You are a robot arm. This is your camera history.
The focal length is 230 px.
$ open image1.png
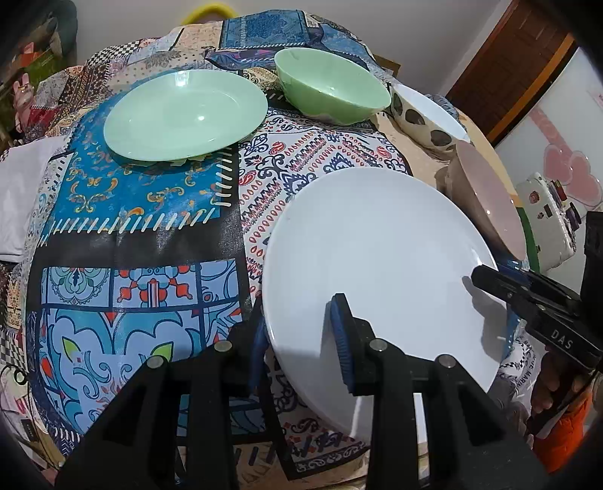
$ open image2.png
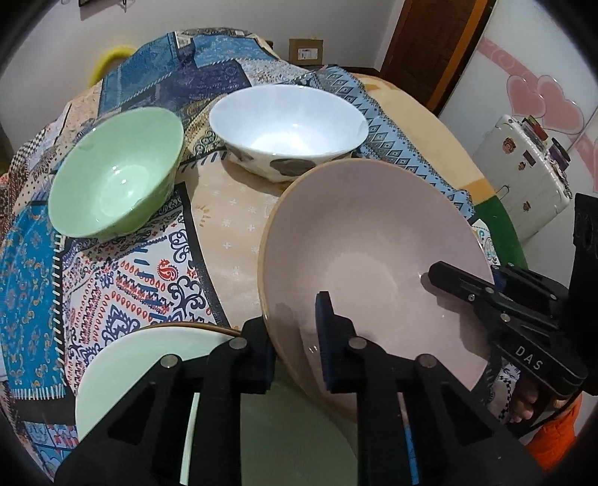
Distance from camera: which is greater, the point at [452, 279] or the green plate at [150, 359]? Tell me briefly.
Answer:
The point at [452, 279].
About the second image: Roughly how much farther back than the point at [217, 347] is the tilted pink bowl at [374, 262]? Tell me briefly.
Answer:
Around 0.087 metres, I think.
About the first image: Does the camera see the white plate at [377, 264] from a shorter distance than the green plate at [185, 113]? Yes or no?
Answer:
yes
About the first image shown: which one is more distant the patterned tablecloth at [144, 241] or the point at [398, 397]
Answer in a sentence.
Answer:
That would be the patterned tablecloth at [144, 241].
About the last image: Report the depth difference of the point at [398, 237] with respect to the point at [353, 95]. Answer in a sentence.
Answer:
Depth difference is -0.094 metres.
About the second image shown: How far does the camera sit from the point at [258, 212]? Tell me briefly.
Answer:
About 0.177 metres from the camera.
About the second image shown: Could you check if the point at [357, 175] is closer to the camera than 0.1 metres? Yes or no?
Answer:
no
